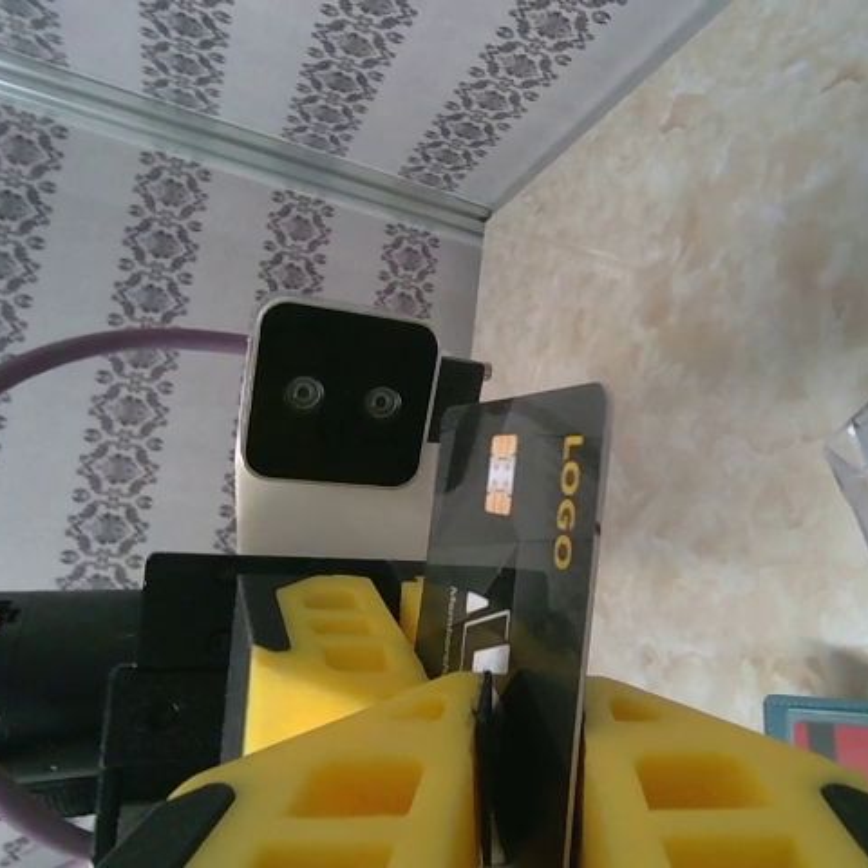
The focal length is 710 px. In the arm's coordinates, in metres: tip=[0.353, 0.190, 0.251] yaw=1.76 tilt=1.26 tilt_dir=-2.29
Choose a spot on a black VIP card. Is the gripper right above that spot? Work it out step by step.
Black VIP card: pixel (505, 610)
Spot straight below the gripper: (533, 710)
Gap right in the picture ~ 0.002 m
Gap up in the picture ~ 0.012 m
Picture right, in the arm's axes = (cos(yaw), sin(yaw)) = (cos(1.76), sin(1.76)) = (-0.188, 0.982)
Picture up, in the arm's axes = (-sin(yaw), cos(yaw)) = (-0.982, -0.188)
Move = gap right * picture right + gap up * picture up = 0.002 * (-0.188, 0.982) + 0.012 * (-0.982, -0.188) = (-0.012, 0.000) m
Goal = tip + move = (0.353, 0.190) + (-0.012, 0.000) = (0.341, 0.190) m
Distance to move = sqrt((-0.012)**2 + 0.000**2) = 0.012 m
Lined up (within 0.02 m)? 0.012 < 0.02, so yes
